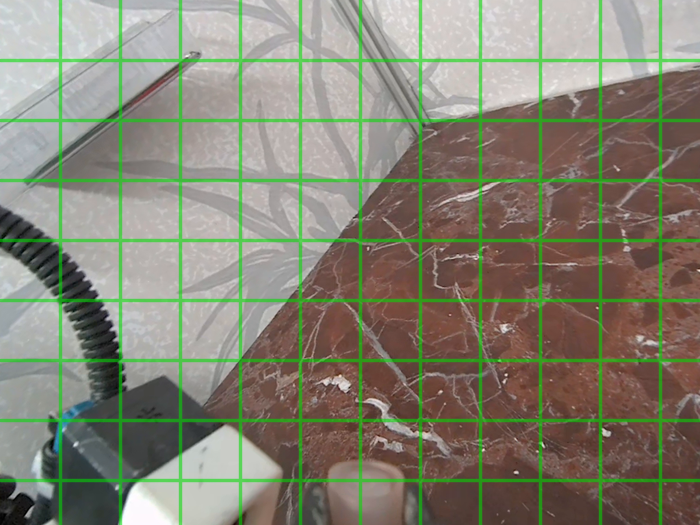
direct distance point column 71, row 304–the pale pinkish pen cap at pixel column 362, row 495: 0.10 metres.
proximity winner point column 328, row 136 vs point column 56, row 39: Point column 56, row 39.
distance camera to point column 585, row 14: 0.57 metres.
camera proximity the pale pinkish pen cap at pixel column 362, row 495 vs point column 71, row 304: The pale pinkish pen cap at pixel column 362, row 495.
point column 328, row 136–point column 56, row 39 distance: 0.40 metres.
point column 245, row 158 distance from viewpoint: 0.72 metres.
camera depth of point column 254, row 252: 0.74 metres.
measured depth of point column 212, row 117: 0.69 metres.
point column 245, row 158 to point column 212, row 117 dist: 0.07 metres.
